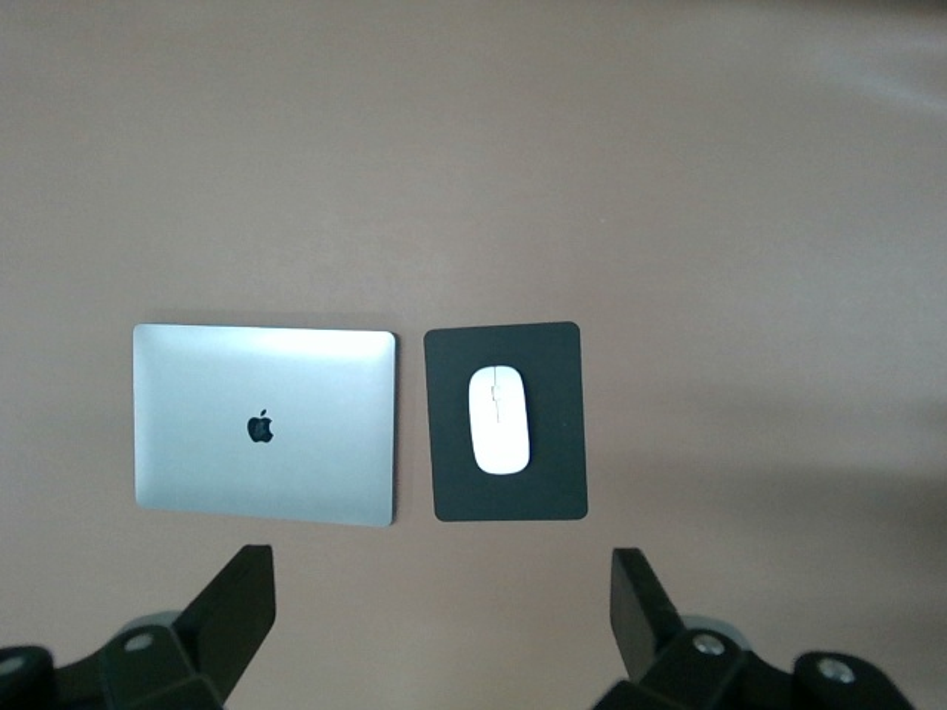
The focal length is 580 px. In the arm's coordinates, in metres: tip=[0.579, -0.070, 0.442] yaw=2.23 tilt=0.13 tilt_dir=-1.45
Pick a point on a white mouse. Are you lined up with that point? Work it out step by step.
White mouse: at (497, 398)
Going straight down, the gripper lands at: (516, 412)
Offset right in the image ~ -0.018 m
Offset up in the image ~ 0.014 m
Image right, in the arm's axes = (cos(yaw), sin(yaw)) = (cos(2.23), sin(2.23)) = (-0.612, 0.790)
Image up, in the arm's axes = (-sin(yaw), cos(yaw)) = (-0.790, -0.612)
Move = offset right * image right + offset up * image up = -0.018 * (-0.612, 0.790) + 0.014 * (-0.790, -0.612) = (0.000, -0.023) m
Target = tip + move = (0.579, -0.070) + (0.000, -0.023) = (0.579, -0.093) m
Length of the move = sqrt(0.000**2 + (-0.023)**2) = 0.023 m
Lined up (within 0.02 m)? 0.023 >= 0.02, so no
